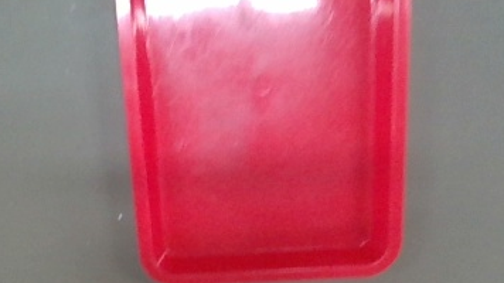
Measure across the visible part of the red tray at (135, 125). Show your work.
Actual size: about 26.4 cm
Edges: (126, 114), (409, 95)
Apparent size = sqrt((409 - 126)^2 + (114 - 95)^2) = 284 px
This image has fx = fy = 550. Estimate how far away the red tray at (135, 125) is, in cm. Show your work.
Distance = focal length * actual size / apparent size = 550 * 26.4 / 284 = 51.1 cm
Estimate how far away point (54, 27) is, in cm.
52.5
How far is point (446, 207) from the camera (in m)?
0.57
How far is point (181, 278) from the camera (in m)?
0.56
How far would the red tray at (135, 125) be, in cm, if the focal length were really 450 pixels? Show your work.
Distance = focal length * actual size / apparent size = 450 * 26.4 / 284 = 41.8 cm
